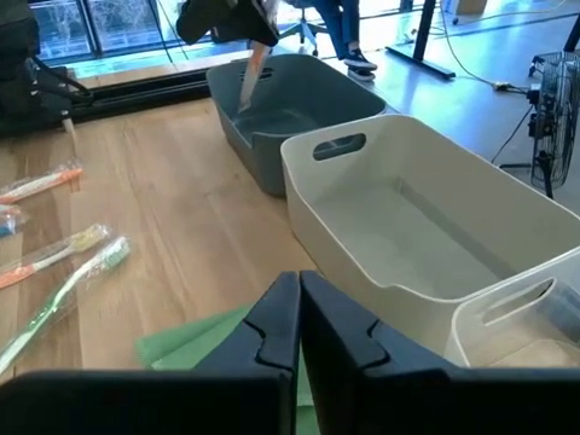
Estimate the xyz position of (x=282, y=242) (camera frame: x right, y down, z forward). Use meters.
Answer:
(-0.008, 0.022, 0.355)

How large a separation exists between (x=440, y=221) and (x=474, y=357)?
5.44 inches

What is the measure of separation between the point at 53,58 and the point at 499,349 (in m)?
3.89

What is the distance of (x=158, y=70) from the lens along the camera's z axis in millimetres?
665

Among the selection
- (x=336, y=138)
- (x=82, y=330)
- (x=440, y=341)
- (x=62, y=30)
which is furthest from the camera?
(x=62, y=30)

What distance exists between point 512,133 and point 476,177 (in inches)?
88.15

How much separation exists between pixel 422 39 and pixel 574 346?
3223 millimetres

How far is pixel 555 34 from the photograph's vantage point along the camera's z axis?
3628 mm

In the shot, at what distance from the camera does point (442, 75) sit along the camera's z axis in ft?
9.53

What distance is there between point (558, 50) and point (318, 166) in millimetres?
3874

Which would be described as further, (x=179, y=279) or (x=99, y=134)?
(x=99, y=134)

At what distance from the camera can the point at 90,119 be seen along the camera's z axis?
53.5 cm

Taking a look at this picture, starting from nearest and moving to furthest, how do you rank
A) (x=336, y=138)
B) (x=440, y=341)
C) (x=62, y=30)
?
(x=440, y=341) < (x=336, y=138) < (x=62, y=30)

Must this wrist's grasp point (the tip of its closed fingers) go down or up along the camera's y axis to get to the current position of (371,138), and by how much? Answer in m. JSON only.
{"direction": "up", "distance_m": 0.093}

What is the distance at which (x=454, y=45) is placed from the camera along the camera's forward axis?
3.41 meters

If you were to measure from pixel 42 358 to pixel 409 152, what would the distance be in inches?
13.68

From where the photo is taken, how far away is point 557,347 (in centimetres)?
27.4

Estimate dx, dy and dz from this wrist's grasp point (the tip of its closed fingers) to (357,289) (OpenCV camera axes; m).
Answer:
(0.041, 0.030, 0.159)

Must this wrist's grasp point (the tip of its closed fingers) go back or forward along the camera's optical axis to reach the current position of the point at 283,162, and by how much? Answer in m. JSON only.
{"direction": "forward", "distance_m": 0.210}

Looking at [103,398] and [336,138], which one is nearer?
[103,398]

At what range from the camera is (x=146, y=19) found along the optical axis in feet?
10.79

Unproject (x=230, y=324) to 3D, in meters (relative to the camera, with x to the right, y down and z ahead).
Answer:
(-0.042, 0.074, 0.269)

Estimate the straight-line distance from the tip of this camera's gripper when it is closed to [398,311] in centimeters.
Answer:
14.0

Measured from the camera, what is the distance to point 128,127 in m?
0.52

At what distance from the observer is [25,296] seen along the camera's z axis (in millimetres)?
300

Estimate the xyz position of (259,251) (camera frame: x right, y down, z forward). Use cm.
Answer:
(-2.8, 3.1, 34.6)
